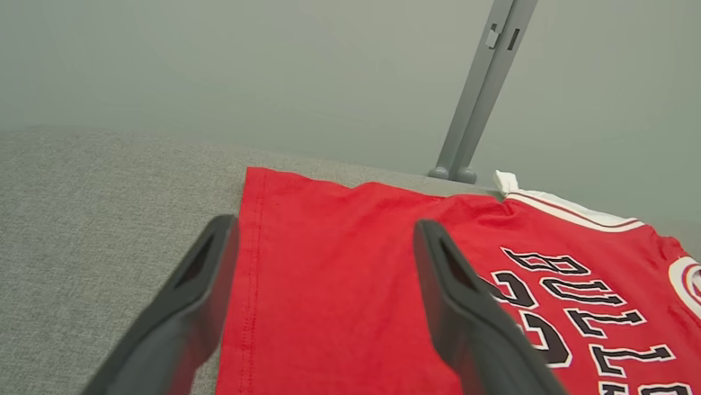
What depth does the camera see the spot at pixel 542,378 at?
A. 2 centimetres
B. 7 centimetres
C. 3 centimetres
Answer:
B. 7 centimetres
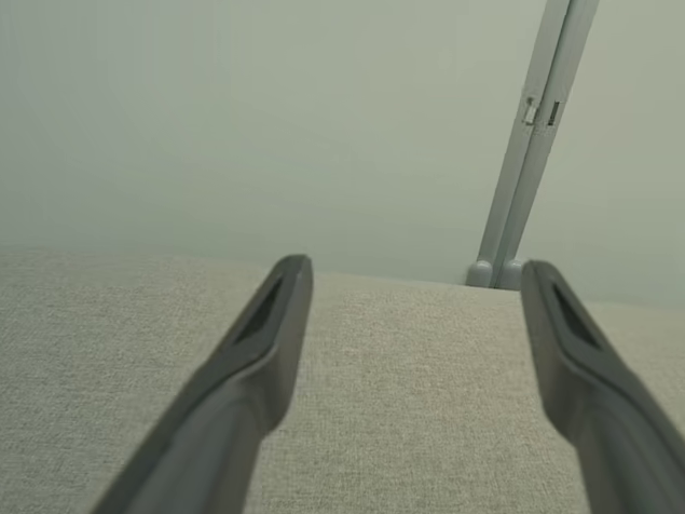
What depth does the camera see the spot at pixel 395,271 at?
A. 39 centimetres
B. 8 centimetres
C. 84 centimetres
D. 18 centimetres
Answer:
C. 84 centimetres
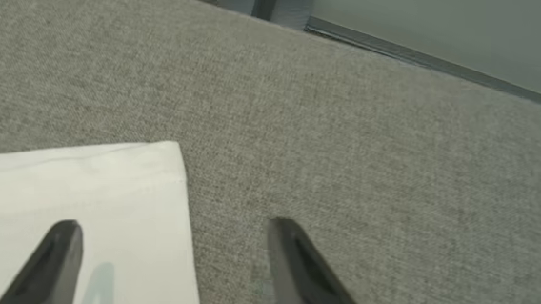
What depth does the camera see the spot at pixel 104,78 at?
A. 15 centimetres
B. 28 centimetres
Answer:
A. 15 centimetres
